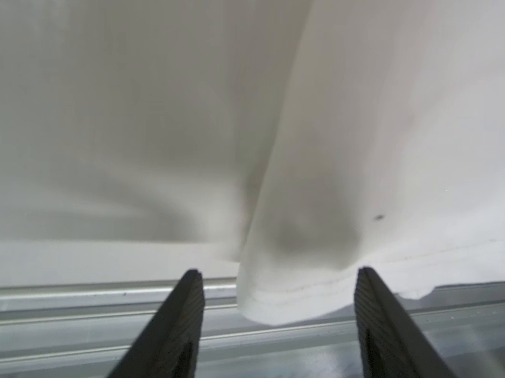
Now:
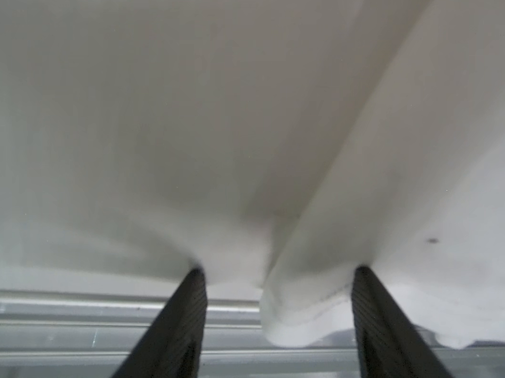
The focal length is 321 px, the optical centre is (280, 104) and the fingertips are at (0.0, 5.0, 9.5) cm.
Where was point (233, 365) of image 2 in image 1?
[223, 350]
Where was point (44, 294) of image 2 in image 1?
[36, 284]
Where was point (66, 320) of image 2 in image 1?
[60, 314]
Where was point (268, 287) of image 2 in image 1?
[244, 263]
